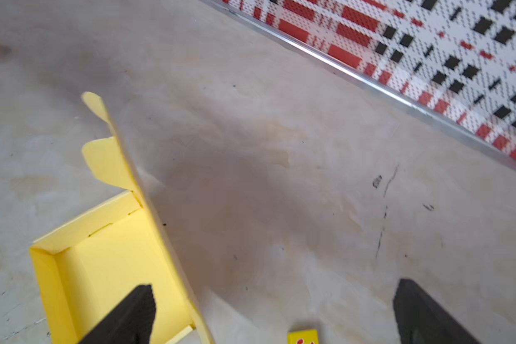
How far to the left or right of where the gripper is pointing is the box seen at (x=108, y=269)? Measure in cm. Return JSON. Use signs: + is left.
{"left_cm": 17.8}

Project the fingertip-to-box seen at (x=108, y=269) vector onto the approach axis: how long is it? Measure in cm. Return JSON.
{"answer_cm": 15.8}

